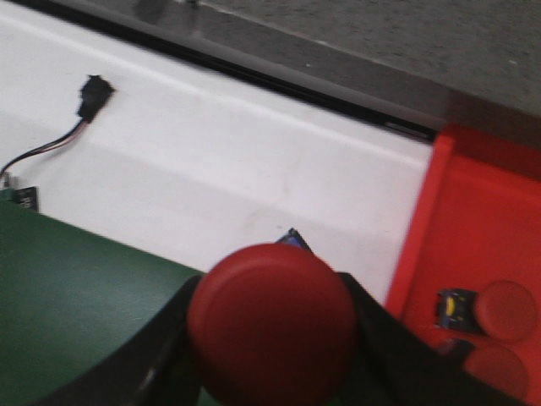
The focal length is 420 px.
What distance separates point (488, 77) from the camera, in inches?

11.3

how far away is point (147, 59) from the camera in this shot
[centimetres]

39.6

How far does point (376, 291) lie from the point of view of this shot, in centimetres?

33.2

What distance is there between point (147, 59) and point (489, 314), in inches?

13.8

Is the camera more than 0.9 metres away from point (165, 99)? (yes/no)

No.

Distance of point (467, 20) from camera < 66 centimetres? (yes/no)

Yes.

